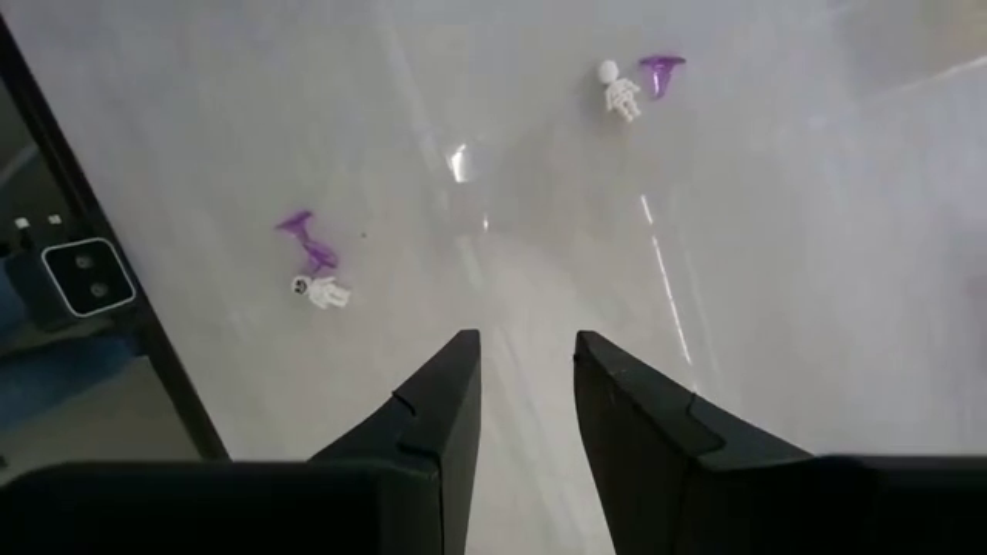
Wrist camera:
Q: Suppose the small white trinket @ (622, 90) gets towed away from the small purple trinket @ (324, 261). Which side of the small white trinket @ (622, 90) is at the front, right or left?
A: right
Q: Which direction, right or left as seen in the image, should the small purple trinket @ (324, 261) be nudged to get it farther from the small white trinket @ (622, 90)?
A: left
